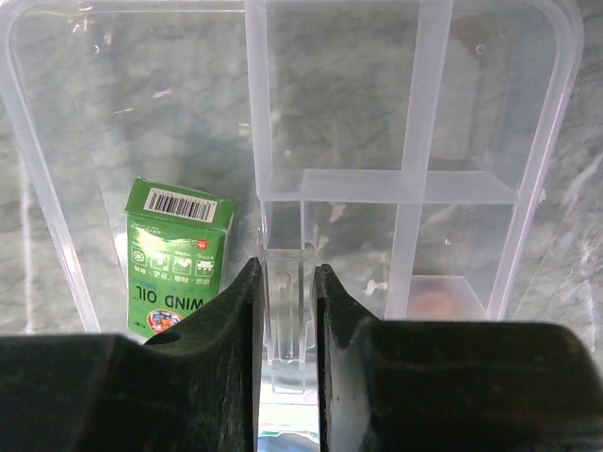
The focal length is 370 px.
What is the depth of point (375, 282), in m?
0.166
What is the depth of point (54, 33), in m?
0.127
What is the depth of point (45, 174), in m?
0.151
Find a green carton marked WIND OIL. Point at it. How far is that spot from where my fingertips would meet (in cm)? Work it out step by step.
Where the fingertips would meet: pixel (300, 265), depth ≈ 14.9 cm
Green carton marked WIND OIL: pixel (178, 255), depth ≈ 12.6 cm
Ahead = object depth − fingertip depth = 12.6 − 14.9 = -2.3 cm
Right of the fingertips ≈ -4.1 cm
Down from the fingertips ≈ -0.6 cm
Total distance = √(ahead² + right² + down²) = √((-2.3)² + (-4.1)² + (-0.6)²) = 4.7 cm
